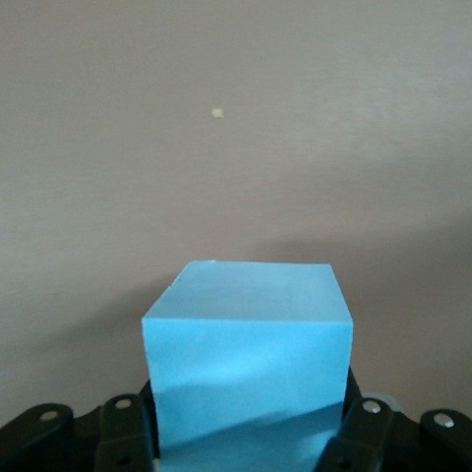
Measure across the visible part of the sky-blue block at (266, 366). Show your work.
Physical size ~ 5.9 cm
Endpoints: (148, 366), (348, 366)
Size in pixels = 348 - 148 = 200 px
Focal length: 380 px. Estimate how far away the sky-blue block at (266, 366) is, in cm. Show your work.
Depth = focal length * physical size / size in pixels = 380 * 5.9 / 200 = 11.2 cm
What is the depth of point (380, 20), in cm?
23.7
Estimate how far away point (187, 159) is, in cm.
22.2
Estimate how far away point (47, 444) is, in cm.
9.7
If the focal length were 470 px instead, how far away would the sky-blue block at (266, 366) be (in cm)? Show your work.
Depth = focal length * physical size / size in pixels = 470 * 5.9 / 200 = 13.9 cm
